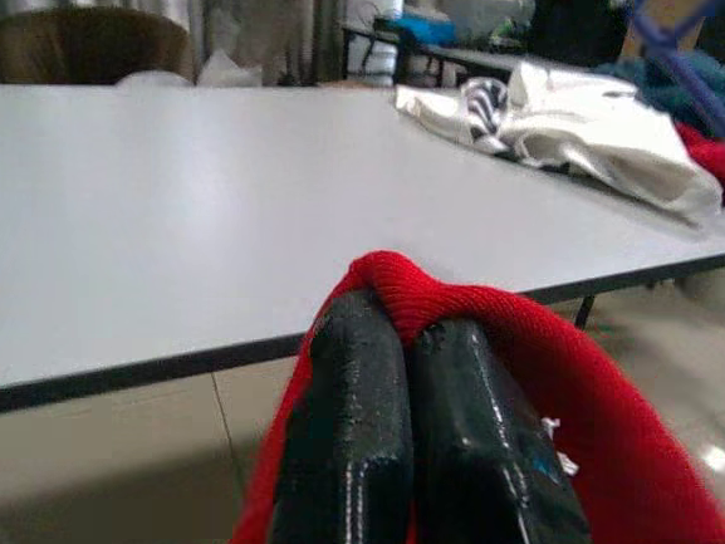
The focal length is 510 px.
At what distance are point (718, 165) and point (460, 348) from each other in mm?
595

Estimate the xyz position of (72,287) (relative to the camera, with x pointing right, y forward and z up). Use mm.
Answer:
(-172, 300, -9)

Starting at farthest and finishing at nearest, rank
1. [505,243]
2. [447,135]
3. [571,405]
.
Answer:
[447,135] > [505,243] > [571,405]

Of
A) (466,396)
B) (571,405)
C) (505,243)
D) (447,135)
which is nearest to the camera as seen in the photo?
(466,396)

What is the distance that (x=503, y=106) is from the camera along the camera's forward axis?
28.03 inches

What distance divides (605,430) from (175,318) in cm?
24.8

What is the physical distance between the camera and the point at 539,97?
661mm

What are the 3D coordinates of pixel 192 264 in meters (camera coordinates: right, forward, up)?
(-0.112, 0.336, 0.005)

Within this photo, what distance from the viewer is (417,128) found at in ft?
2.324

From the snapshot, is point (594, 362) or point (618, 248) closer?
point (594, 362)

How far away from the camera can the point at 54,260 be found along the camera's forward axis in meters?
0.322

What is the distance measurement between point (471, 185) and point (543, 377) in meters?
0.464

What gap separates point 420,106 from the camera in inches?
28.45

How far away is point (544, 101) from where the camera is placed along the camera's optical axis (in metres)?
0.647

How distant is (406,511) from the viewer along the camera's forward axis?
6.0 cm

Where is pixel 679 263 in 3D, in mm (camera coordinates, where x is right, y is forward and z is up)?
(259, 419, 7)

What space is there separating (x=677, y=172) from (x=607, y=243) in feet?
0.413

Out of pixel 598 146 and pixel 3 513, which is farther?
pixel 3 513

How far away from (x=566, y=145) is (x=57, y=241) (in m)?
0.500

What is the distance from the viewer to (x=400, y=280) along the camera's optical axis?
0.084 meters

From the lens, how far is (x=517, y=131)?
61.3cm

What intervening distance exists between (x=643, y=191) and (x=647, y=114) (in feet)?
0.406

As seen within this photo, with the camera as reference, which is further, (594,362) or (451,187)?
(451,187)
